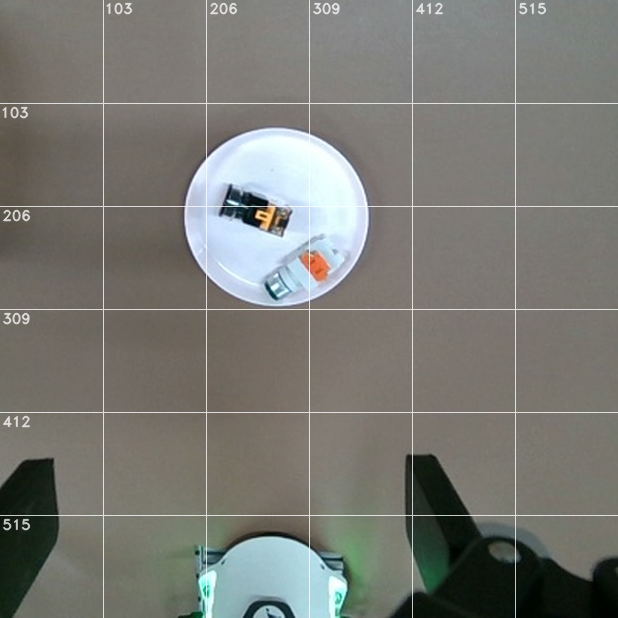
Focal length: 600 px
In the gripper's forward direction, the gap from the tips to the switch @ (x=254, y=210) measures 17 in.
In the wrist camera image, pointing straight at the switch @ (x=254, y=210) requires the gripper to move up.
